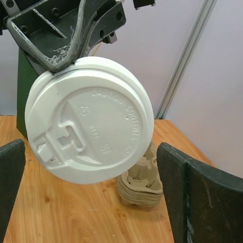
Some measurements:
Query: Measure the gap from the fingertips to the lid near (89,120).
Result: 2.1 cm
